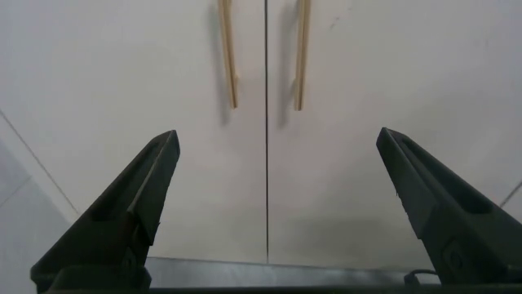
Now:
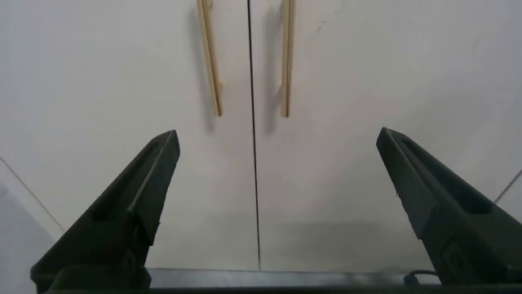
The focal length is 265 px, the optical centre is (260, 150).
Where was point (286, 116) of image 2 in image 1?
[299, 109]
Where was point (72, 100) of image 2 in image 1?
[95, 90]
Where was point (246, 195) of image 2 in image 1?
[256, 188]
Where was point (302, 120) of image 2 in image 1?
[313, 114]
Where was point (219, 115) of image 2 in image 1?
[234, 107]
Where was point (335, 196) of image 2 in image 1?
[343, 191]
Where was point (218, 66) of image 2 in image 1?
[235, 60]
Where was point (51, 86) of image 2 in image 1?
[76, 76]
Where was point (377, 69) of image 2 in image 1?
[388, 66]
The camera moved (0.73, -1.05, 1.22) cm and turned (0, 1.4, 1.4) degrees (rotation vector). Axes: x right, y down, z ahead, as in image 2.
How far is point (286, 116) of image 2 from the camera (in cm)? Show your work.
Match in image 1: (299, 109)
Lens distortion: small
Corrected for the turn = (299, 109) rotated by (0, -1.4, -1.4) degrees = (291, 108)
Shift in y = 108 − 116 = -8 px, too small to triangulate
Depth ≈ 32.2 cm
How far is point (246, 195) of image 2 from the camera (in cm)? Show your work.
Match in image 1: (256, 188)
Lens distortion: small
Corrected for the turn = (256, 188) rotated by (0, -1.4, -1.4) degrees = (250, 188)
Shift in y = 188 − 195 = -7 px, too small to triangulate
Depth ≈ 43.9 cm
